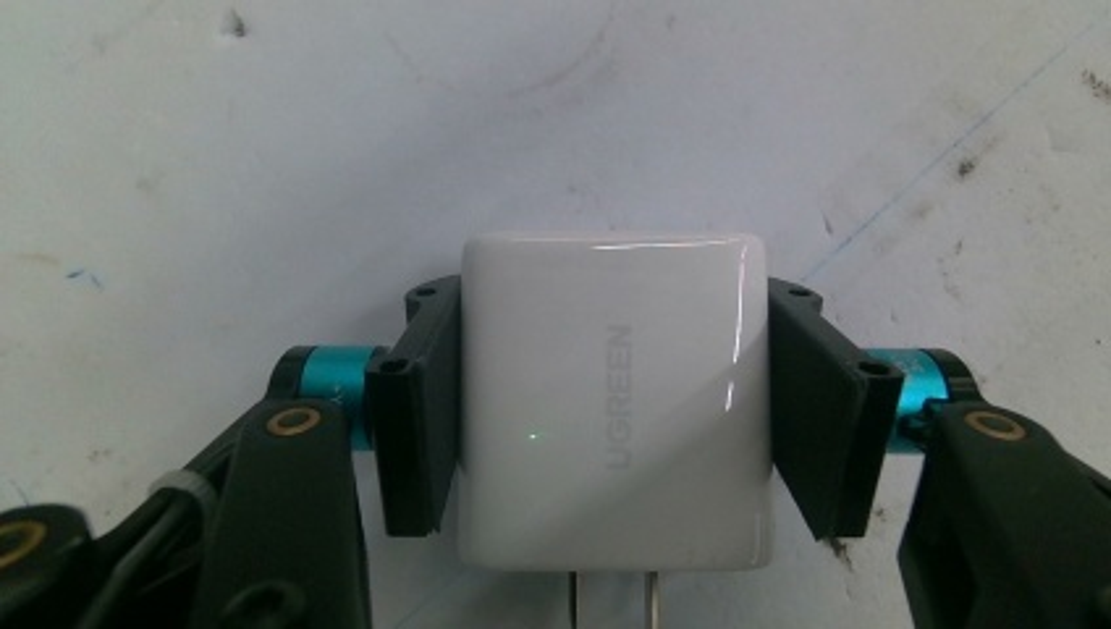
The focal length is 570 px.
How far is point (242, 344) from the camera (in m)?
0.109
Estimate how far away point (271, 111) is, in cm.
11.4
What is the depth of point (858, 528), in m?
0.071
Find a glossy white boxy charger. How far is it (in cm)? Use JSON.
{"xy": [614, 475], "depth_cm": 8.1}
